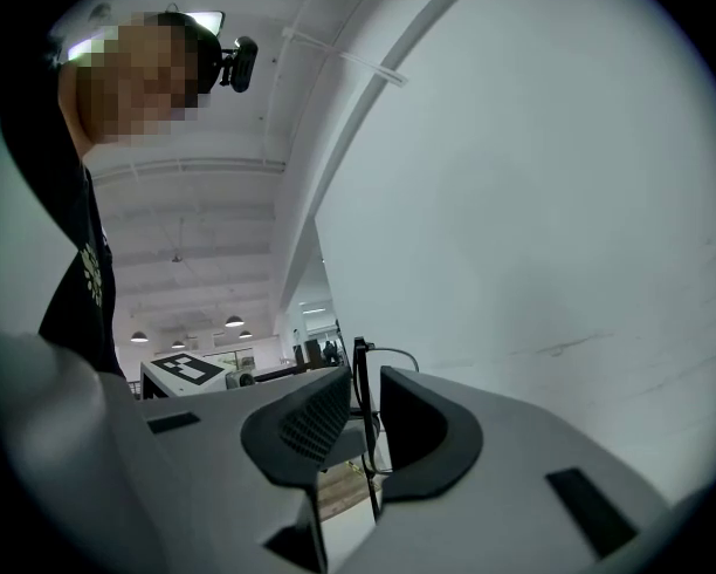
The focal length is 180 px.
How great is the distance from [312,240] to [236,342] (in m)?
5.343

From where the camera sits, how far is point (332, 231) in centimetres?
103.7

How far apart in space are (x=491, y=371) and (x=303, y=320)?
4.403 m

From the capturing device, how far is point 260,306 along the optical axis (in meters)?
5.249

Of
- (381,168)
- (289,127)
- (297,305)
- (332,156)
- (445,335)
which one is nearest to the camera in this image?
(445,335)

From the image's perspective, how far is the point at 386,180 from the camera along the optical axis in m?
0.594

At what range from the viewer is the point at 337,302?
1.083 meters

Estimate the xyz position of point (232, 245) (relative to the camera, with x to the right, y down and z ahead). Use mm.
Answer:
(-2849, -911, 3465)

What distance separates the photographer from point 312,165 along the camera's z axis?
1.216m

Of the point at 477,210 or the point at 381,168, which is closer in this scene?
the point at 477,210

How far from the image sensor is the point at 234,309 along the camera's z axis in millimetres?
4966

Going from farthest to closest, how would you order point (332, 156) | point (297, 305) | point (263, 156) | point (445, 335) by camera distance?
point (297, 305) > point (263, 156) > point (332, 156) > point (445, 335)

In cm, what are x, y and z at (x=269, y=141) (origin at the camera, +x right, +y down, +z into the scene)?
(-107.6, -172.3, 160.7)

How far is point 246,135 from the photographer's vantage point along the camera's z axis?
1.429 metres

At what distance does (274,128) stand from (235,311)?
5.199 m

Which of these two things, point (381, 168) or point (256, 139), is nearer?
point (381, 168)

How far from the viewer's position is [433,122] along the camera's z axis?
1.254ft

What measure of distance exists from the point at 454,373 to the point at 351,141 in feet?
3.637

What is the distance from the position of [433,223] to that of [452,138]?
0.814 feet

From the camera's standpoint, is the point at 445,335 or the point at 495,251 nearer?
the point at 495,251

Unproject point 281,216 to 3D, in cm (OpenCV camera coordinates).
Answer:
(-111.6, -101.5, 233.5)

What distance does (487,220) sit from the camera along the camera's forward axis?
0.335m

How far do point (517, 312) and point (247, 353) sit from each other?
19.638 feet
